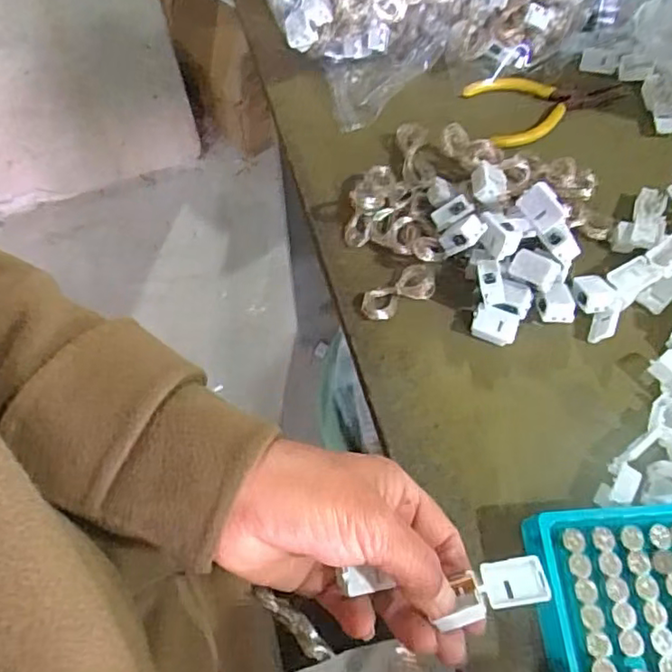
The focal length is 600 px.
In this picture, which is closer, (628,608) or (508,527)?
(628,608)

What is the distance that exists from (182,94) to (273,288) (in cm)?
42.1

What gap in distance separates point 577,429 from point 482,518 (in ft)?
0.260

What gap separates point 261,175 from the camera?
1291mm

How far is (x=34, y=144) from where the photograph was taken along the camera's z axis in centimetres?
113.8

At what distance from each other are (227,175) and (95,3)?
421 millimetres

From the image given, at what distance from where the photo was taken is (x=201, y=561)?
256 mm

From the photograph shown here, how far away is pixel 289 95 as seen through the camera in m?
0.460

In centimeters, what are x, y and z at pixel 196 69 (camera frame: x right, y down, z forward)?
(-28.6, -54.7, 123.7)

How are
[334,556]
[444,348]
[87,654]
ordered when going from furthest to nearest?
[444,348]
[334,556]
[87,654]

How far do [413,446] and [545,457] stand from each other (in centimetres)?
7.6

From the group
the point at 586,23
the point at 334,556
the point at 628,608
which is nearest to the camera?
the point at 334,556

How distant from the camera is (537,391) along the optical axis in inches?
14.44

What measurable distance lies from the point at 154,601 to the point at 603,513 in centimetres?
24.9

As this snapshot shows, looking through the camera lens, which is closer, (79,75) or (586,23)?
(586,23)

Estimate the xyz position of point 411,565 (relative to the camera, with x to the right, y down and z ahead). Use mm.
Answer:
(32, 97, 254)

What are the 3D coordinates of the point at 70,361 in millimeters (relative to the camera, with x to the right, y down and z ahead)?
(-116, 11, 262)

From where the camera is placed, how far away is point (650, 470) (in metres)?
0.340

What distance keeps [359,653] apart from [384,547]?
804mm

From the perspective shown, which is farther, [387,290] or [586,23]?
[586,23]

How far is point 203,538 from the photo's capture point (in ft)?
0.823

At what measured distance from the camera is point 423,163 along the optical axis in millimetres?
431

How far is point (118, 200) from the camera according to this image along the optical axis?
4.226 ft
